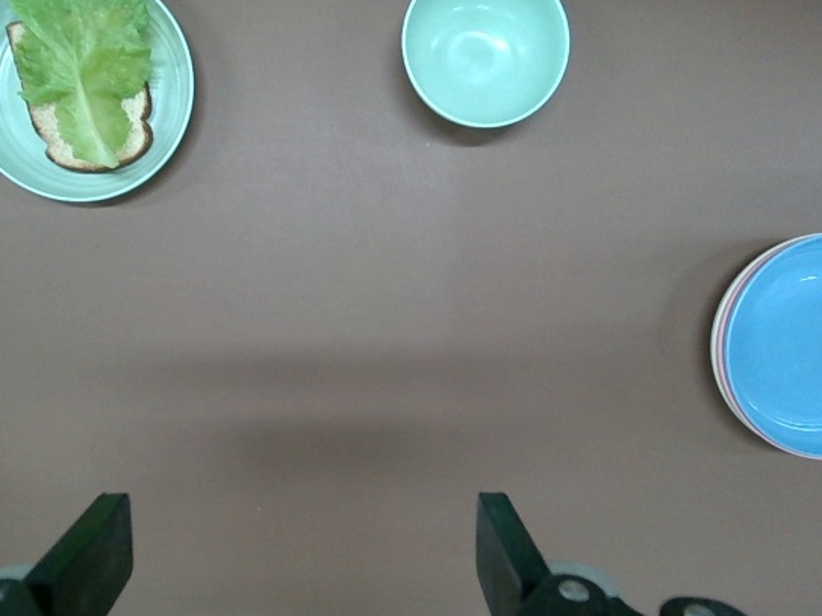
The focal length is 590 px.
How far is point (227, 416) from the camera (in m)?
0.536
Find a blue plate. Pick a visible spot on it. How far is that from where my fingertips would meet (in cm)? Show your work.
Where the fingertips would meet: at (305, 506), depth ≈ 16.4 cm
Blue plate: at (772, 330), depth ≈ 52.5 cm
Ahead = object depth - fingertip depth = 52.5 - 16.4 = 36.1 cm
Right of the fingertips ≈ 39.9 cm
Down from the fingertips ≈ -2.1 cm
Straight-line distance = √(ahead² + right² + down²) = √(36.1² + 39.9² + (-2.1)²) = 53.8 cm
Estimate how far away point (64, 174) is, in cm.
51.3
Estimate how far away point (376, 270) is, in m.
0.528
